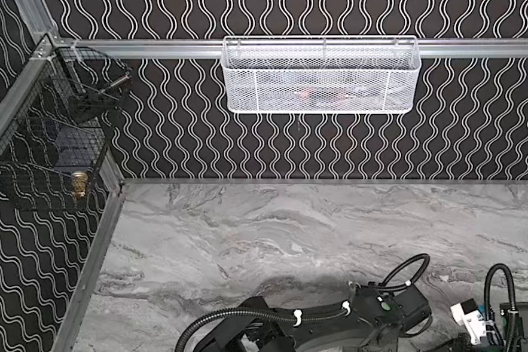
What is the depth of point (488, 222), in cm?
114.8
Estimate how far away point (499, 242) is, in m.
1.099
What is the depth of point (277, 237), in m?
1.111
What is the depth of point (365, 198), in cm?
119.6
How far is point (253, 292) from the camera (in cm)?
101.0
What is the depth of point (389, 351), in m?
0.831
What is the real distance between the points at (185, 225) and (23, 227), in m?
0.361
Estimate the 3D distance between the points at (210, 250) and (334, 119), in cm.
44.7
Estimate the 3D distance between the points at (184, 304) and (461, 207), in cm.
73.8
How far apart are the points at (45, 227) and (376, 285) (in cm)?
70.1
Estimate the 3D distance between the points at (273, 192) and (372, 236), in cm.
29.2
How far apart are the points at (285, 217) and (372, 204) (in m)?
0.236
